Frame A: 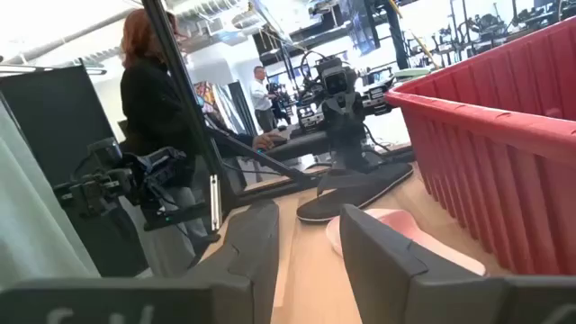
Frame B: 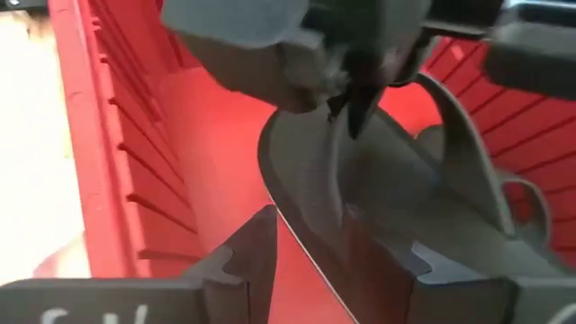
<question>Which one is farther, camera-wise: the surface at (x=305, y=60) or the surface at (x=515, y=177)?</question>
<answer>The surface at (x=515, y=177)</answer>
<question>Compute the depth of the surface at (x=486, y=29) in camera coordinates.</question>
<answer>0.09 m</answer>
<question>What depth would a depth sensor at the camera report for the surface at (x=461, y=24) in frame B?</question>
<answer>0.09 m</answer>
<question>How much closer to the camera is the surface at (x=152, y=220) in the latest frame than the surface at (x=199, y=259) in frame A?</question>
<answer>0.40 m</answer>
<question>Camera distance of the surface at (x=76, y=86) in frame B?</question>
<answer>0.17 m</answer>
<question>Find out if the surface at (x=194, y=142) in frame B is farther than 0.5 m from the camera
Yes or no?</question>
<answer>No</answer>
